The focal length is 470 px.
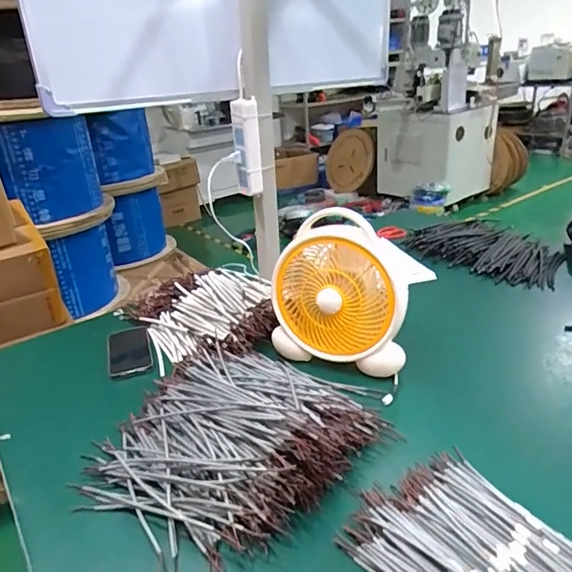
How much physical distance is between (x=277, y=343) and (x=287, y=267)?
5.53 inches

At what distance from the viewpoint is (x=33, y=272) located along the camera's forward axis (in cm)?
138.9

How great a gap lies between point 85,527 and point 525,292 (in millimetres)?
868

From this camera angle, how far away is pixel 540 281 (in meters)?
0.989

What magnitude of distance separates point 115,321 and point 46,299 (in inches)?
21.37

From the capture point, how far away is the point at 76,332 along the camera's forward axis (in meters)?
0.934

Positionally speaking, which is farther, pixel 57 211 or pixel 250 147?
pixel 57 211

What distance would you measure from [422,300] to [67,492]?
0.694 m

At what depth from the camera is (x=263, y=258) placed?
1.114 metres

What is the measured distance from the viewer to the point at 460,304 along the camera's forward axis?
93.3cm

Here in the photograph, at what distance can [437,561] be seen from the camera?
454mm

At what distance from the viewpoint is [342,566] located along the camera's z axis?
0.470 m

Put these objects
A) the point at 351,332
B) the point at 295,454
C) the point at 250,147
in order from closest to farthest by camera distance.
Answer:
the point at 295,454, the point at 351,332, the point at 250,147

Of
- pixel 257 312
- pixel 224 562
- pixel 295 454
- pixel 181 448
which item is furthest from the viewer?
pixel 257 312

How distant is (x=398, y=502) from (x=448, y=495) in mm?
55

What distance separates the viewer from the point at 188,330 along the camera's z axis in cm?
85.7

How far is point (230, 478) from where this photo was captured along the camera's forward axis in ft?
1.700

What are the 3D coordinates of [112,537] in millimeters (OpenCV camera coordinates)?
(-194, 282, 530)

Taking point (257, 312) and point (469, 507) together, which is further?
point (257, 312)

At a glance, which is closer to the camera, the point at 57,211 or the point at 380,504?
the point at 380,504

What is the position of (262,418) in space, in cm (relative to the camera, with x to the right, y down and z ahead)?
(-2.8, 15.7, 56.1)

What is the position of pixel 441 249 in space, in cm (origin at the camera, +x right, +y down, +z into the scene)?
(37.7, -8.8, 114.5)

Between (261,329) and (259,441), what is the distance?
29.8cm
